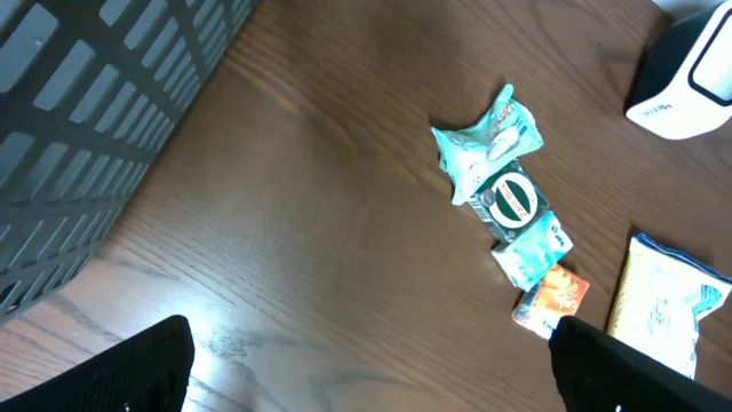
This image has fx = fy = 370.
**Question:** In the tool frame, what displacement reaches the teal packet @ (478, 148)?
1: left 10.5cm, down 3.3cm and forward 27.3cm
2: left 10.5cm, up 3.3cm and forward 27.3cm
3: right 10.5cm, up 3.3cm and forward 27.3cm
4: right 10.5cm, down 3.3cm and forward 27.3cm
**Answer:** 4

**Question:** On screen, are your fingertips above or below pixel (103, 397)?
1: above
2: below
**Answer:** 1

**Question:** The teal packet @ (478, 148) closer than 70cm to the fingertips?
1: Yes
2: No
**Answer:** 1

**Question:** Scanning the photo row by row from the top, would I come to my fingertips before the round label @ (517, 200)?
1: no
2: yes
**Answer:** 1

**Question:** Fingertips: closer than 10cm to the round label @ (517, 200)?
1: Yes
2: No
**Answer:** 2

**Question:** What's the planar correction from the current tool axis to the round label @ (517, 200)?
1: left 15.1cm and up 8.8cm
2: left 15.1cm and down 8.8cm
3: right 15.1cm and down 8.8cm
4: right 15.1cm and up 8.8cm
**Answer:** 3

